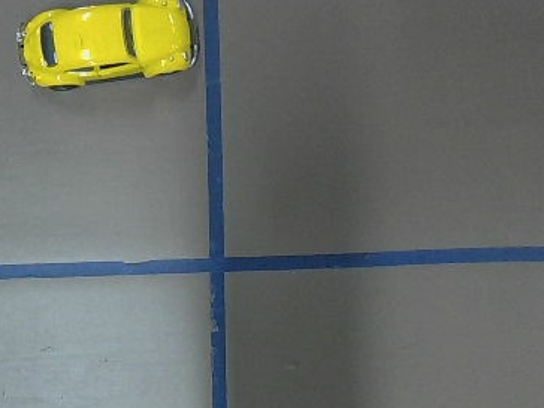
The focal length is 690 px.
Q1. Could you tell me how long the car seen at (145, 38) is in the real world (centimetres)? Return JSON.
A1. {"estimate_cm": 11.3}

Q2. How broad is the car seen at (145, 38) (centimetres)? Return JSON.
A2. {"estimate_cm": 4.6}

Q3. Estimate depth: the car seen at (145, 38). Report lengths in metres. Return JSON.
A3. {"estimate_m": 0.426}

